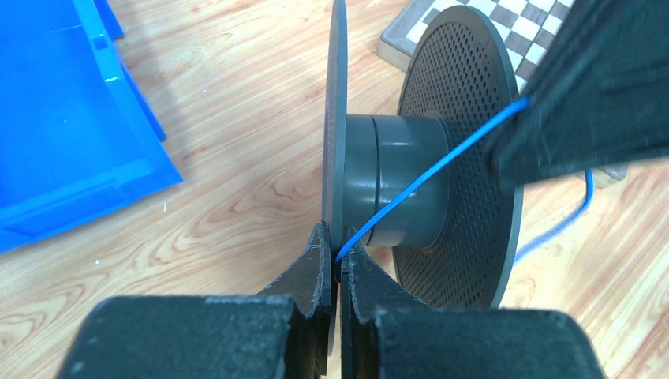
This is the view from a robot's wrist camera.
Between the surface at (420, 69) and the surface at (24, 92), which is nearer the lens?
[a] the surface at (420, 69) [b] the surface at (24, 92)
a
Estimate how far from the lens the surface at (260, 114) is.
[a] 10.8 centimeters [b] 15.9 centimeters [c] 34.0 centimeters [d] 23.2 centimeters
c
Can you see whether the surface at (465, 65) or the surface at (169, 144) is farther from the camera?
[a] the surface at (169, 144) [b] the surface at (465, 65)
a
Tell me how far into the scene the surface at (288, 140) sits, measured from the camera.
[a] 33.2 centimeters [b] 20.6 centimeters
a
